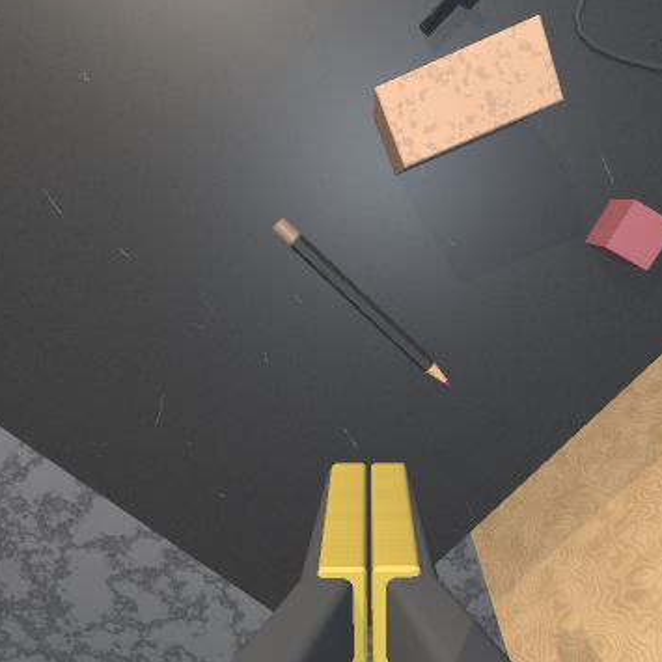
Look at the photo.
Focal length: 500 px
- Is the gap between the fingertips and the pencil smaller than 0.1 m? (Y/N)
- N
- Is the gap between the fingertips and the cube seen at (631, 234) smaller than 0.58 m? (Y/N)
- Y
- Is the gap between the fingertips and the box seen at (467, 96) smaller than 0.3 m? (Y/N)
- Y
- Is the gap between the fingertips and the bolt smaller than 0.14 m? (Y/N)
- N
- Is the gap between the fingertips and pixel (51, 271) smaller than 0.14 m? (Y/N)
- N
